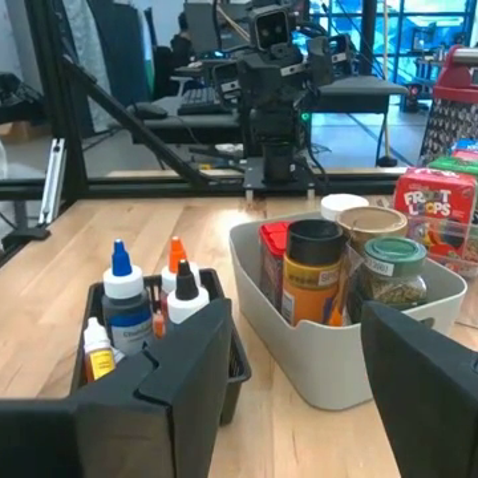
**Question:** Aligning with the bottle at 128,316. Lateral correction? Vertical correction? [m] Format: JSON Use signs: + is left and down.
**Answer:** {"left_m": 0.109, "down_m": 0.102}

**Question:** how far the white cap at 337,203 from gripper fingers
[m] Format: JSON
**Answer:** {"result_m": 0.305}

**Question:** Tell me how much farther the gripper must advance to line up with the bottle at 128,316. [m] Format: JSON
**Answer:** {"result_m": 0.173}

